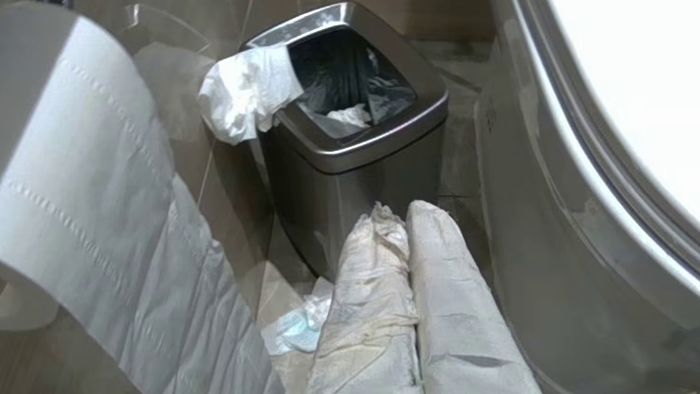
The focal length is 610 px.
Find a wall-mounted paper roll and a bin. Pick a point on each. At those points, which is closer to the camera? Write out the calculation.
Wall-mounted paper roll: at (30, 188), depth ~ 16.9 cm
Bin: at (345, 166), depth ~ 61.9 cm
Depths: 16.9 < 61.9
Closer to the camera: wall-mounted paper roll
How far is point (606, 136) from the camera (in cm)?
40.3
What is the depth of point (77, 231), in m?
0.186
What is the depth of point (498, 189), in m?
0.774
